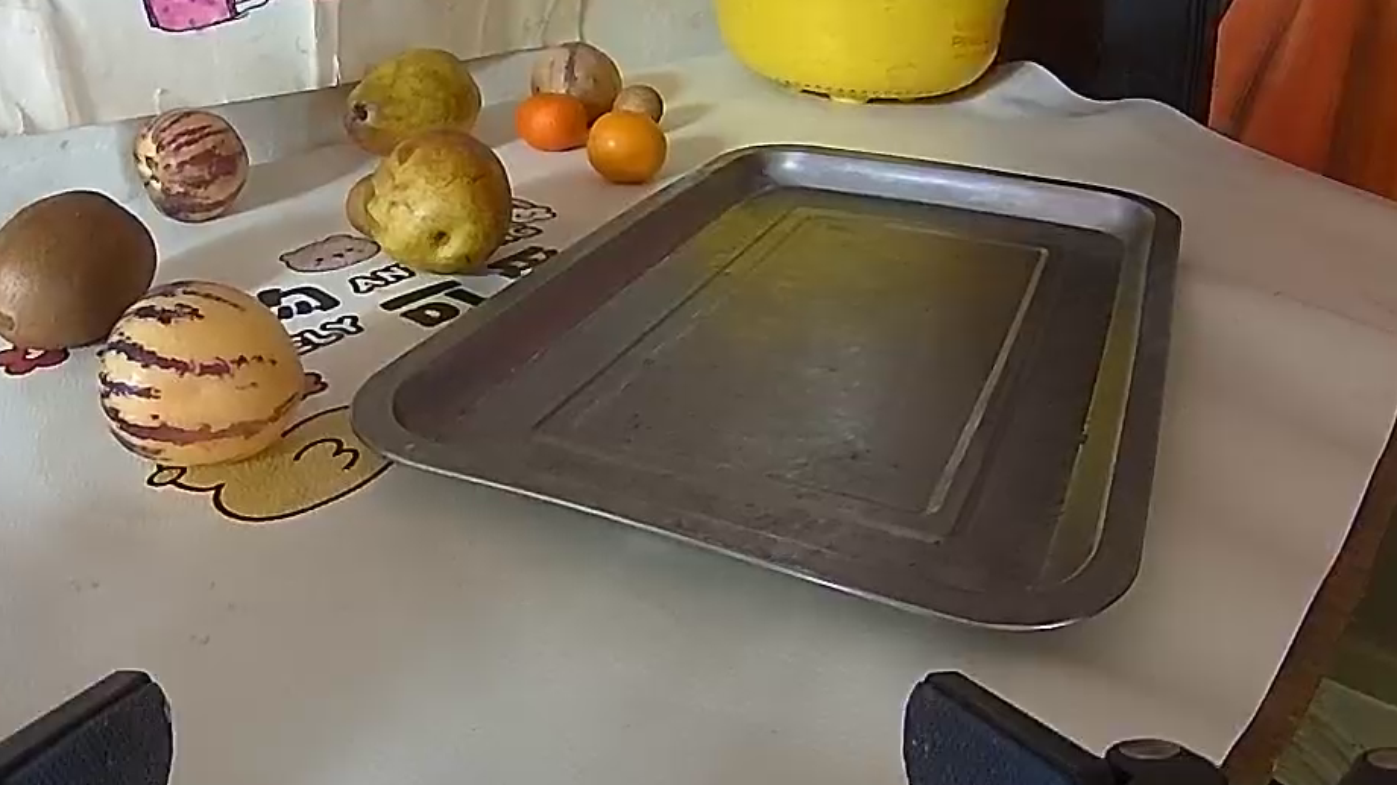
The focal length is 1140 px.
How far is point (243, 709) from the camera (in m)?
0.23
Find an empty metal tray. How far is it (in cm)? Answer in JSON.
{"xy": [1087, 366], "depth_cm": 33.2}
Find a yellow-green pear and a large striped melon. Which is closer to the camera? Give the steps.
Yellow-green pear: pixel (438, 199), depth ≈ 38.9 cm
Large striped melon: pixel (199, 374), depth ≈ 28.0 cm
Comparison: 28.0 < 38.9
Closer: large striped melon
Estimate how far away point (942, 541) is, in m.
0.26
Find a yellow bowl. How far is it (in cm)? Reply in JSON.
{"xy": [860, 9], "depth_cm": 56.6}
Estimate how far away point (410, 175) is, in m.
0.39
